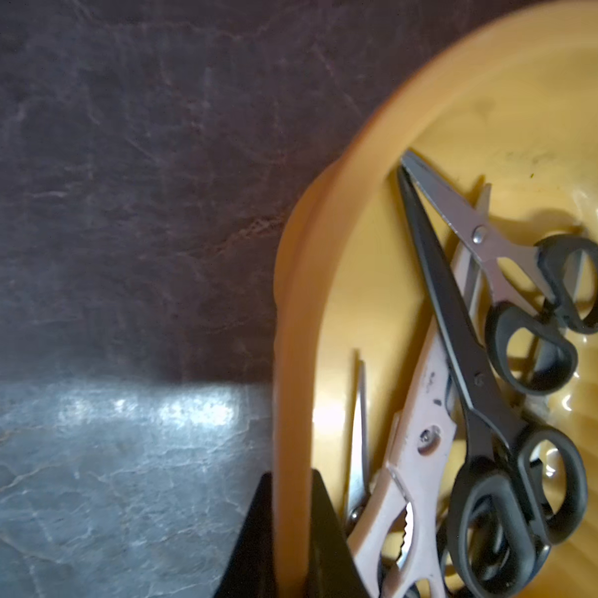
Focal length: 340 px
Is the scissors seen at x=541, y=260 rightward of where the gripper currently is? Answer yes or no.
Yes

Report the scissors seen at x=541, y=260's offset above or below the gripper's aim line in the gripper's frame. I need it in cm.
A correction of 4.4 cm up.

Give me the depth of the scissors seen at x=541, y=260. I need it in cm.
Close to 12.1 cm.

